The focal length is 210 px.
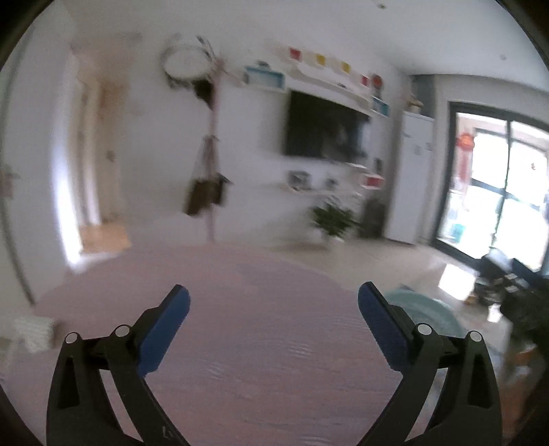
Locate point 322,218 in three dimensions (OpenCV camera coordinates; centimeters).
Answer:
(47.0, -8.8, 203.2)

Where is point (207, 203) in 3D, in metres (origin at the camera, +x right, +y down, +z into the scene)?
(-0.472, -0.167, 1.427)

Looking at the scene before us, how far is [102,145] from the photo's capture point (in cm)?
210.1

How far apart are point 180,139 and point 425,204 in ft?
9.654

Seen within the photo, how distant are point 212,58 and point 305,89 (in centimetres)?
88.8

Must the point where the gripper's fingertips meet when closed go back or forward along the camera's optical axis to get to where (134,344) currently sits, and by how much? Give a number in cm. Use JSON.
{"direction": "back", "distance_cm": 7.5}

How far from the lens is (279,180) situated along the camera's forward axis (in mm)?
1869

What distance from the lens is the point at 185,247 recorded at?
385mm

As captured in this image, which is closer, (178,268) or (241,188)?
(178,268)

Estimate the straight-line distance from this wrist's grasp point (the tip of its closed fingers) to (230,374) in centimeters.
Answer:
12.0

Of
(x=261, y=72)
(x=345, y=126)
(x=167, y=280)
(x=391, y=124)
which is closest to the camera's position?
(x=167, y=280)

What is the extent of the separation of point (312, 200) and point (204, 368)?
2.015m

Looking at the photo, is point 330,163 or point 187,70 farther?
point 330,163

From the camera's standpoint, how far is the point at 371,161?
2278 millimetres

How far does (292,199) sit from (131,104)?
1.671 metres

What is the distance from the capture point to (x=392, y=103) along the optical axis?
210.9 centimetres

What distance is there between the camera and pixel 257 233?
195.6 centimetres

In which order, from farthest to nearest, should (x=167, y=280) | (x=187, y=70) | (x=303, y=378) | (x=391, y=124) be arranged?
(x=391, y=124) → (x=187, y=70) → (x=167, y=280) → (x=303, y=378)

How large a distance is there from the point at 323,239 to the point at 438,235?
1864 mm

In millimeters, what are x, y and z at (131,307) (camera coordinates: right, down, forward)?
(-193, 107, 222)

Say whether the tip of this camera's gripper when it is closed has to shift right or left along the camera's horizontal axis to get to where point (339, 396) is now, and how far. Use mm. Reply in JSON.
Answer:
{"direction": "right", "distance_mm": 62}

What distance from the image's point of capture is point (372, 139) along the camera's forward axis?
2172 mm

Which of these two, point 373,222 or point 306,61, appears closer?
point 306,61

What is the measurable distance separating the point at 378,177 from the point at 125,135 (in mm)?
2598

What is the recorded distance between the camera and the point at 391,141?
2.318 metres

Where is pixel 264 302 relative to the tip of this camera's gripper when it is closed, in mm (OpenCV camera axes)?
(-13, 65, 140)

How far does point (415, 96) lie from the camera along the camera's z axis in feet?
6.984
